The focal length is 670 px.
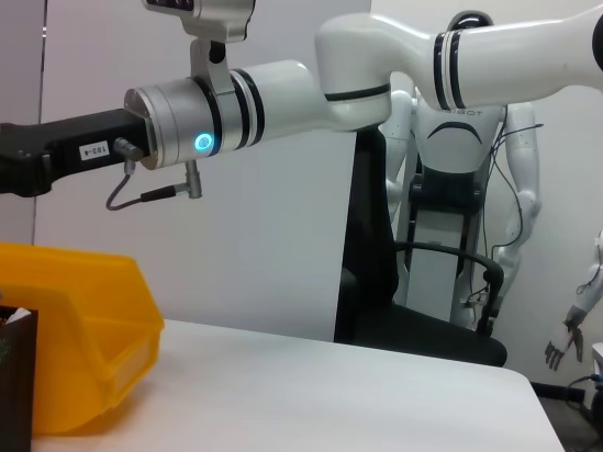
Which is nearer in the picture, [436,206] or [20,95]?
[20,95]

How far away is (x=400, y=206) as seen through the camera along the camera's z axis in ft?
8.455

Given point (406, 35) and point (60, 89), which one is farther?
point (60, 89)

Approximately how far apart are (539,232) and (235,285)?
2.135 m

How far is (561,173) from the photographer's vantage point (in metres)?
2.686

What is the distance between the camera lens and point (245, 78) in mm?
551

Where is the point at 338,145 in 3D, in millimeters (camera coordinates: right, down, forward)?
(47, -102, 845)

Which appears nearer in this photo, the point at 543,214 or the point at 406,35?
the point at 406,35

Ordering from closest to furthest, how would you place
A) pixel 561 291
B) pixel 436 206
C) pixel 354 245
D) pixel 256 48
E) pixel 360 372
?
pixel 360 372
pixel 256 48
pixel 354 245
pixel 436 206
pixel 561 291

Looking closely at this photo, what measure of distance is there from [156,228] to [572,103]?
2.216 meters

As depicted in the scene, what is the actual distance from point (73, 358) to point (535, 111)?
8.115 feet

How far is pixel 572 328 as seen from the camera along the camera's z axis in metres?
2.420

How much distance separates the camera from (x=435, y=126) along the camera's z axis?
232.3cm

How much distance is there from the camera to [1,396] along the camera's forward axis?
1.438 feet

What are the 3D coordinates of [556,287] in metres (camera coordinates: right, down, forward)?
(1.048, 0.256, 2.770)

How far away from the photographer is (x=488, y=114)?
2.267 meters

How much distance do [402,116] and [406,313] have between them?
721 millimetres

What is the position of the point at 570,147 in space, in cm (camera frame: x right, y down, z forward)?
(106.5, -31.2, 266.5)

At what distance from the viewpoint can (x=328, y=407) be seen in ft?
2.046

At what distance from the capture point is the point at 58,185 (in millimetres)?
858

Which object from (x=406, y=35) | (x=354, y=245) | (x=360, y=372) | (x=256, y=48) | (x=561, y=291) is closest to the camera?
(x=406, y=35)

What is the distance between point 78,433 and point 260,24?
51.5 cm

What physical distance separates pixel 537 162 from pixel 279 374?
1808 millimetres
